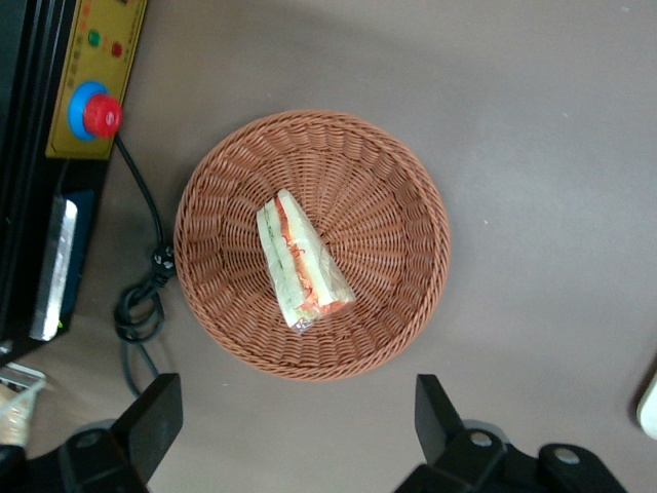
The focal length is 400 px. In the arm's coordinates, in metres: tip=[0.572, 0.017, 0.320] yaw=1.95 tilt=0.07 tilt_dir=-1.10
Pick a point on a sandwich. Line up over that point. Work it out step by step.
Sandwich: at (300, 265)
Spot straight below the gripper: (336, 253)
Offset right in the picture ~ -0.030 m
Offset up in the picture ~ 0.002 m
Picture right, in the arm's axes = (cos(yaw), sin(yaw)) = (cos(1.95), sin(1.95)) = (-0.370, 0.929)
Picture up, in the arm's axes = (-sin(yaw), cos(yaw)) = (-0.929, -0.370)
Move = offset right * picture right + offset up * picture up = -0.030 * (-0.370, 0.929) + 0.002 * (-0.929, -0.370) = (0.009, -0.029) m
Target = tip + move = (0.572, 0.017) + (0.009, -0.029) = (0.581, -0.012) m
Length of the move = sqrt(0.009**2 + (-0.029)**2) = 0.030 m
Lined up to begin with (within 0.02 m)? 0.030 >= 0.02, so no
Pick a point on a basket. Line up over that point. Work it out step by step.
Basket: at (406, 175)
Spot straight below the gripper: (336, 253)
Offset right in the picture ~ 0.072 m
Offset up in the picture ~ 0.086 m
Picture right, in the arm's axes = (cos(yaw), sin(yaw)) = (cos(1.95), sin(1.95)) = (-0.370, 0.929)
Picture up, in the arm's axes = (-sin(yaw), cos(yaw)) = (-0.929, -0.370)
Move = offset right * picture right + offset up * picture up = 0.072 * (-0.370, 0.929) + 0.086 * (-0.929, -0.370) = (-0.107, 0.035) m
Target = tip + move = (0.572, 0.017) + (-0.107, 0.035) = (0.465, 0.052) m
Length of the move = sqrt((-0.107)**2 + 0.035**2) = 0.113 m
Lined up to begin with (within 0.02 m)? 0.113 >= 0.02, so no
